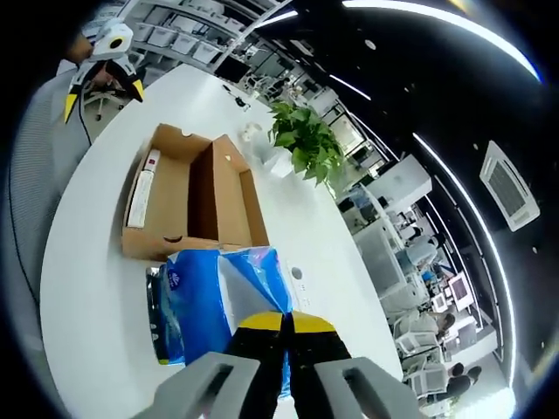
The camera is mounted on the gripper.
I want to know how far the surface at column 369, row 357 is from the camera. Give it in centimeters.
about 50 cm
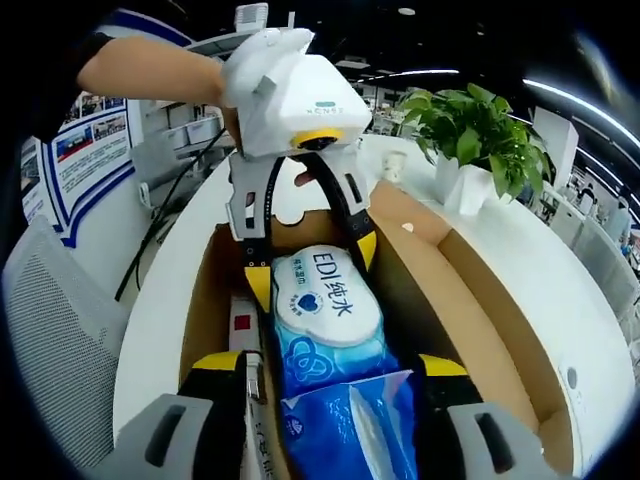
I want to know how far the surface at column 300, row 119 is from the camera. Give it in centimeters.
about 8 cm
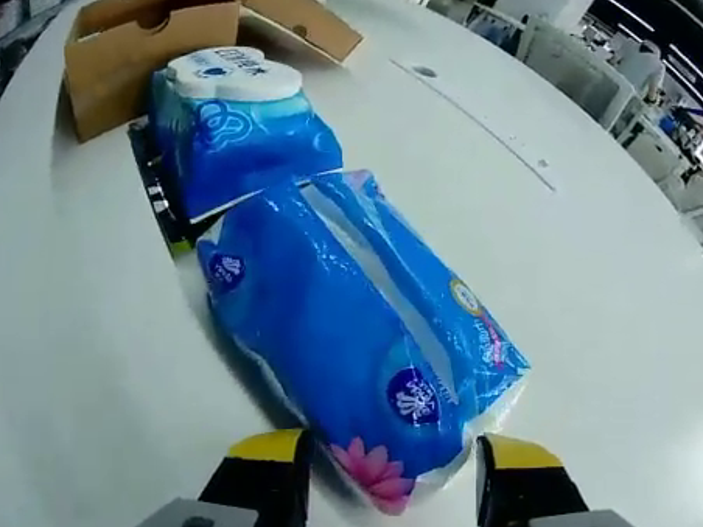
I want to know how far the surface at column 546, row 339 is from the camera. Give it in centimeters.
about 19 cm
